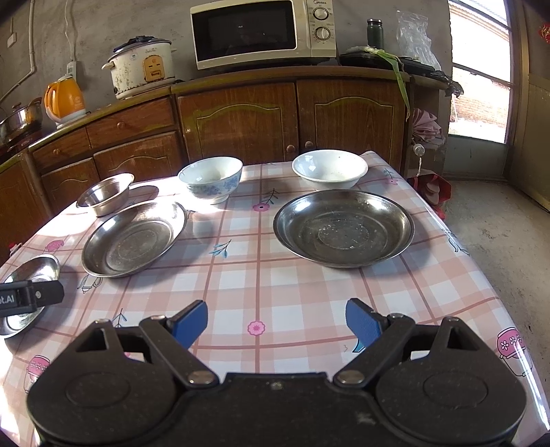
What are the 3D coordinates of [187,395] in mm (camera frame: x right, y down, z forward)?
(-21, 36, 49)

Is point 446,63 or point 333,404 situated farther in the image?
point 446,63

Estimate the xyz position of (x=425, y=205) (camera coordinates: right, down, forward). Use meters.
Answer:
(0.280, -0.068, 0.417)

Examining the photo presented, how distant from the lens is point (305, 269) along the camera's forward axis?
0.337 metres

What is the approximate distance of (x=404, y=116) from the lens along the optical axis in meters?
0.717

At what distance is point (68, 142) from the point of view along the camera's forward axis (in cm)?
70.8

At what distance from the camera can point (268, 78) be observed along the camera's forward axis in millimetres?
659

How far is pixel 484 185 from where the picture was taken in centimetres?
143.7

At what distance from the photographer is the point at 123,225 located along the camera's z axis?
454mm

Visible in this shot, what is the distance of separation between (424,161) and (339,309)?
1316mm

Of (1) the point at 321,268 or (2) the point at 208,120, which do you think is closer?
(1) the point at 321,268

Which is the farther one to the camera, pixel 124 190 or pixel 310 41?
pixel 310 41

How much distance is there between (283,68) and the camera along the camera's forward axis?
63.2cm

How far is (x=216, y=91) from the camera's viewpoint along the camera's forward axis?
26.60 inches

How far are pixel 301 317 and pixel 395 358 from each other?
0.701 feet

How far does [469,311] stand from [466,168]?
1.854 m

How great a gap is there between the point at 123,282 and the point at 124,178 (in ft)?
1.173
